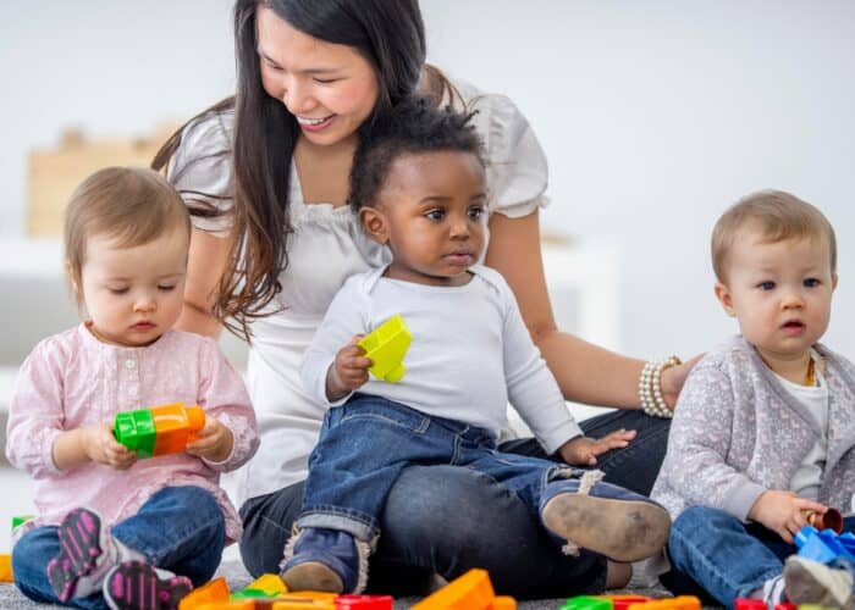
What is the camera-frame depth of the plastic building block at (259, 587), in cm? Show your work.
Opposite edges: (233, 598), (279, 577)
Actual size across the view ≈ 4.7 cm
Apparent size = √((279 - 233)² + (598 - 577)²) = 51 px
Focal length ≈ 3370 px
Distance from the camera = focal length × actual size / apparent size = 3370 × 4.7 / 51 = 310.6 cm
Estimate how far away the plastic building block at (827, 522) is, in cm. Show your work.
Opposite edges: (806, 516), (843, 522)
Actual size across the view ≈ 3.5 cm
Apparent size = √((843 - 806)² + (522 - 516)²) = 37 px
Distance from the camera = focal length × actual size / apparent size = 3370 × 3.5 / 37 = 318.8 cm
